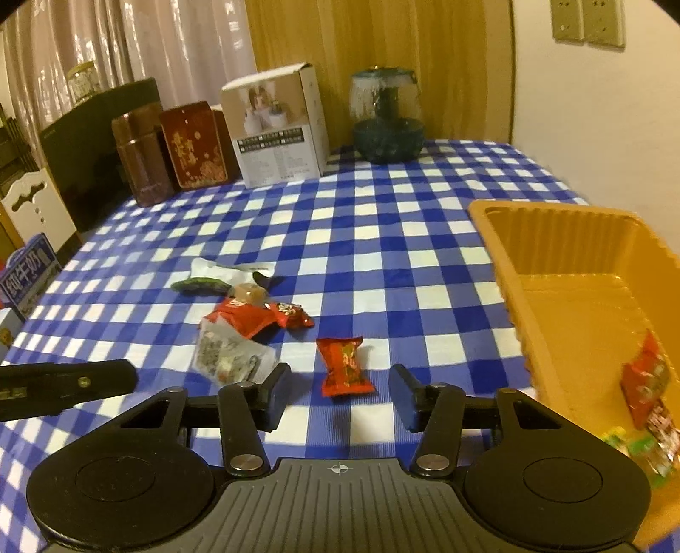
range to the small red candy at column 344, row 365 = 21 centimetres
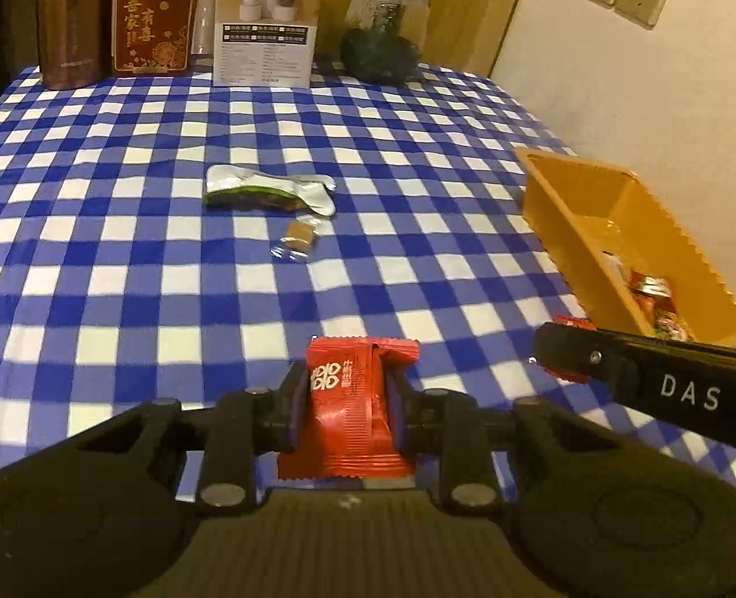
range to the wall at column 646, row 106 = 46 centimetres
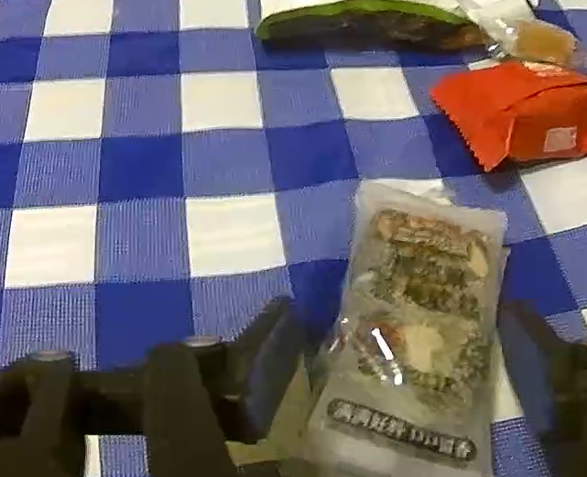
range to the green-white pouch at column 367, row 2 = 24 centimetres
